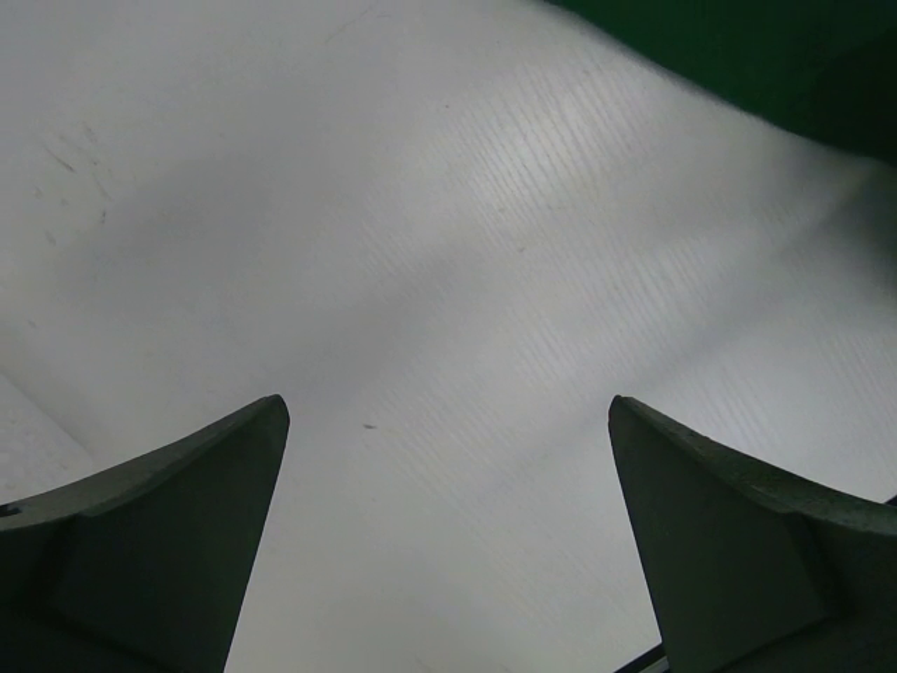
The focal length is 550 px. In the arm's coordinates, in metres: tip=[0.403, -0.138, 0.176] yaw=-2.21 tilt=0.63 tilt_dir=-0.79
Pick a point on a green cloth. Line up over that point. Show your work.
Green cloth: pixel (808, 66)
Going straight down, the gripper lands at: (401, 306)
Offset right in the picture: about 0.212 m
Offset up in the picture: about 0.125 m
Picture right, in the arm's axes = (cos(yaw), sin(yaw)) = (cos(-2.21), sin(-2.21)) = (-0.597, -0.803)
Picture up, in the arm's axes = (-sin(yaw), cos(yaw)) = (0.803, -0.597)
Move = offset right * picture right + offset up * picture up = 0.212 * (-0.597, -0.803) + 0.125 * (0.803, -0.597) = (-0.026, -0.245) m
New position = tip + move = (0.403, -0.138) + (-0.026, -0.245) = (0.377, -0.383) m
Length of the move = sqrt((-0.026)^2 + (-0.245)^2) = 0.246 m
Lined up to begin with (within 0.02 m)? 0.246 >= 0.02, so no
